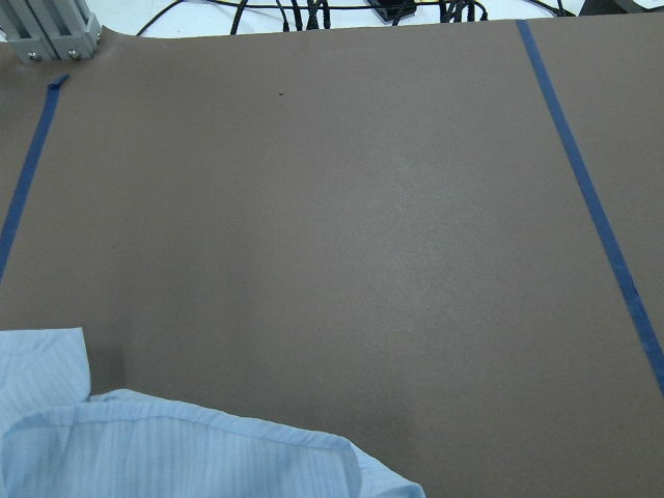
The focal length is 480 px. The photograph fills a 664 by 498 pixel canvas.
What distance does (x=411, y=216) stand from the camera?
0.327m

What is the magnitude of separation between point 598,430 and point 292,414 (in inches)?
6.45

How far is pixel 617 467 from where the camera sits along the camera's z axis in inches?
9.66

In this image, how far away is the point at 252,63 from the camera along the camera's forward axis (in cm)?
40.8

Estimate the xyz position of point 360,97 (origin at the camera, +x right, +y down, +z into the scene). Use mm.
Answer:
(22, -121, 387)

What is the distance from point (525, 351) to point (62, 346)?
0.884ft

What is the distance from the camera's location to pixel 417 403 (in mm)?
264

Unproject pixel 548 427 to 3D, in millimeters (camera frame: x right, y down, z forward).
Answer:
(115, 97, 256)

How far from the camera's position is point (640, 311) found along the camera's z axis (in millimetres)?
289

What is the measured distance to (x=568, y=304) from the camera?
11.51 inches

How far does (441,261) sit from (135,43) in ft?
1.067

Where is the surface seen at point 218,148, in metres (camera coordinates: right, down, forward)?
(-0.086, -0.074, 0.360)

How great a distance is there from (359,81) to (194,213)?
17.6 cm

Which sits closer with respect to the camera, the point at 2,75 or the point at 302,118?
the point at 302,118

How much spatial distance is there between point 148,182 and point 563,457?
31.1cm

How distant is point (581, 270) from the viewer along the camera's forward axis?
0.997 feet

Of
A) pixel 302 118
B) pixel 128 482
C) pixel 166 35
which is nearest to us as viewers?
pixel 128 482

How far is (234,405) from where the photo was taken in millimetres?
265

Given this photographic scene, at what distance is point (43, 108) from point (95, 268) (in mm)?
164

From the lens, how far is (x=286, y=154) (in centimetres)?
35.7

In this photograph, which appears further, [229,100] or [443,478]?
[229,100]

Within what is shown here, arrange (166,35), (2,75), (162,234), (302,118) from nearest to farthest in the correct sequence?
(162,234) → (302,118) → (2,75) → (166,35)

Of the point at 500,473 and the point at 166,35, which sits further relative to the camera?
the point at 166,35
